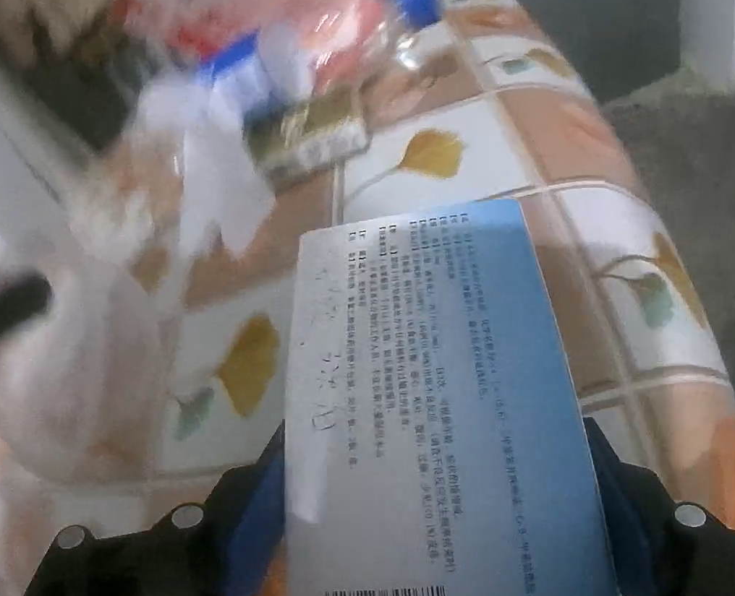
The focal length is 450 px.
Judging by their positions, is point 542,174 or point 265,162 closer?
point 542,174

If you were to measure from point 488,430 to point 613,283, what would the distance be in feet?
0.239

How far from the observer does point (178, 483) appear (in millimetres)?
152

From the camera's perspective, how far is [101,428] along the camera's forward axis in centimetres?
19.2

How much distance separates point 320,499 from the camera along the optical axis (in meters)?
0.088

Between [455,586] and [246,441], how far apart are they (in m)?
0.099

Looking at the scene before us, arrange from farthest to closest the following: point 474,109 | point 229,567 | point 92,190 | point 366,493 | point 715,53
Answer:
point 715,53 > point 92,190 > point 474,109 > point 366,493 > point 229,567

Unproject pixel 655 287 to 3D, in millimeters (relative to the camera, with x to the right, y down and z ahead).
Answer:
(91, -4, 121)

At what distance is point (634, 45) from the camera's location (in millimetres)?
792

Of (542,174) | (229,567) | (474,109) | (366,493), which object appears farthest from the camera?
(474,109)

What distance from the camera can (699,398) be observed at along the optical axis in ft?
0.314

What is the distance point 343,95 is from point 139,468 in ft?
0.698

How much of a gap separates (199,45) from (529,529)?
36.1 centimetres

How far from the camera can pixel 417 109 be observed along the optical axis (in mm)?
230

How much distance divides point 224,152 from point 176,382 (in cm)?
11.3

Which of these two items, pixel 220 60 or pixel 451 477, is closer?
pixel 451 477

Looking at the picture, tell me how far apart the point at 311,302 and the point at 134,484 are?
0.126 metres

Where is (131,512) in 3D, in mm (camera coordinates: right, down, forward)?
(-104, 88, 154)

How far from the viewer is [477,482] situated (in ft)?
0.268

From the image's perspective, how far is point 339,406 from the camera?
0.098 meters

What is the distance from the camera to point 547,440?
8.3 centimetres

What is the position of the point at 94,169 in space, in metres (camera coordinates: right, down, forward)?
(-0.378, -0.173, 0.505)
